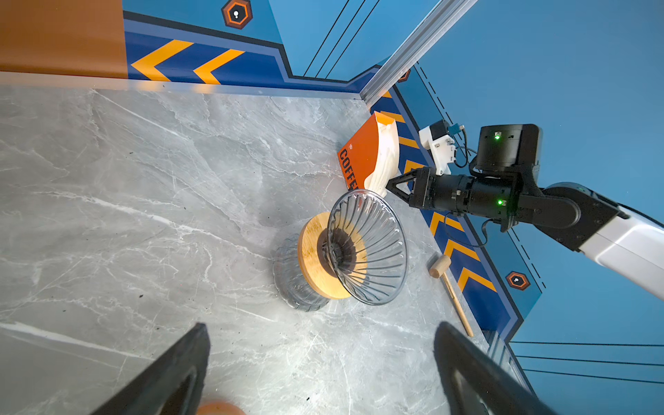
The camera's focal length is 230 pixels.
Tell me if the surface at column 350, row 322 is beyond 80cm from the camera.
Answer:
No
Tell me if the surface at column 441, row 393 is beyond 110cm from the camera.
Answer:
No
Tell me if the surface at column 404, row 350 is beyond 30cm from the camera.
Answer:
Yes
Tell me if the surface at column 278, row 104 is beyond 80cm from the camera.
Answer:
No
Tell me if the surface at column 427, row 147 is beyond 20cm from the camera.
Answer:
Yes
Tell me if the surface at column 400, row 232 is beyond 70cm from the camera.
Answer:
No
